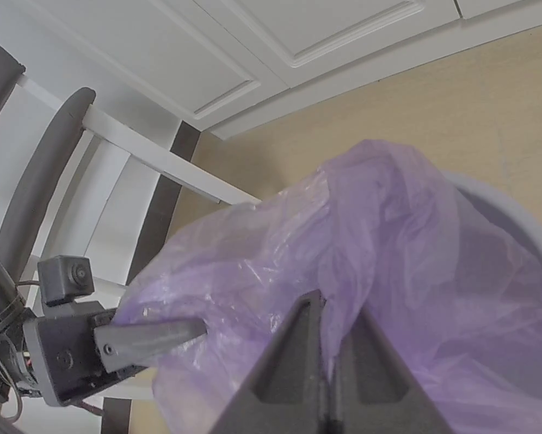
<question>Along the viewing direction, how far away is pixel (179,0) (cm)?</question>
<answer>Approximately 43.0 cm.</answer>
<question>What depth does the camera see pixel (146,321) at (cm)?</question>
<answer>Somewhere near 17.7 cm.</answer>
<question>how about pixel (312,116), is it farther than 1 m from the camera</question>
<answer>nope</answer>
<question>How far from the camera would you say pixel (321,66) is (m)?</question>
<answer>0.527 m from the camera.</answer>
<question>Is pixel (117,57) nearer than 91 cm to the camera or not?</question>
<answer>yep</answer>
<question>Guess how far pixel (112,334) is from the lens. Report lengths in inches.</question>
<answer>That's 6.5 in.</answer>
